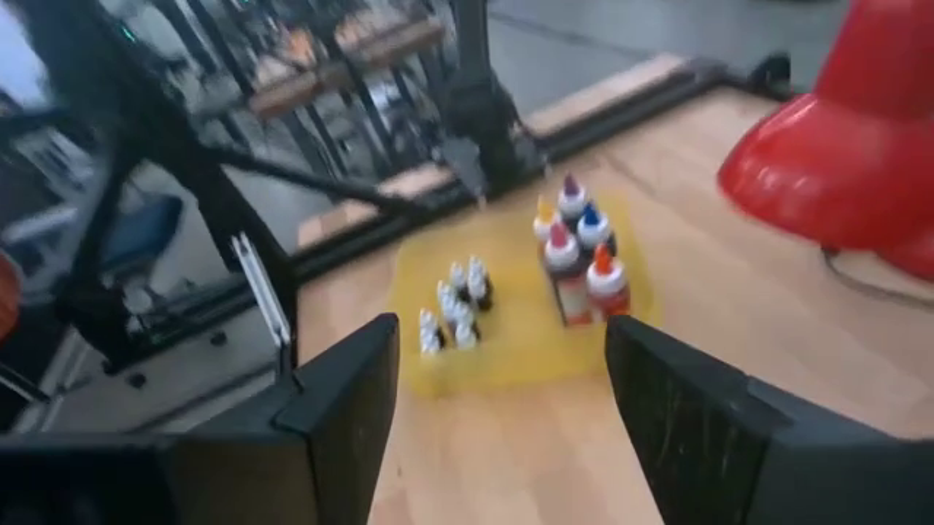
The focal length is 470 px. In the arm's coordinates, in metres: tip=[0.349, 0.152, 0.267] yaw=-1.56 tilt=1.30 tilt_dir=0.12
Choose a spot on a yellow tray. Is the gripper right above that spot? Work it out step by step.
Yellow tray: at (533, 350)
Spot straight below the gripper: below the image
Error right in the image ≈ -0.040 m
Error up in the image ≈ 0.209 m
Image right, in the arm's axes = (cos(yaw), sin(yaw)) = (cos(-1.56), sin(-1.56)) = (0.011, -1.000)
Image up, in the arm's axes = (-sin(yaw), cos(yaw)) = (1.000, 0.011)
Move = error right × image right + error up × image up = -0.040 × (0.011, -1.000) + 0.209 × (1.000, 0.011) = (0.209, 0.042) m
Goal = tip + move = (0.349, 0.152) + (0.209, 0.042) = (0.558, 0.194) m
Distance to move = √(0.209² + 0.042²) = 0.213 m
Lined up (within 0.02 m)? 0.213 ≥ 0.02, so no
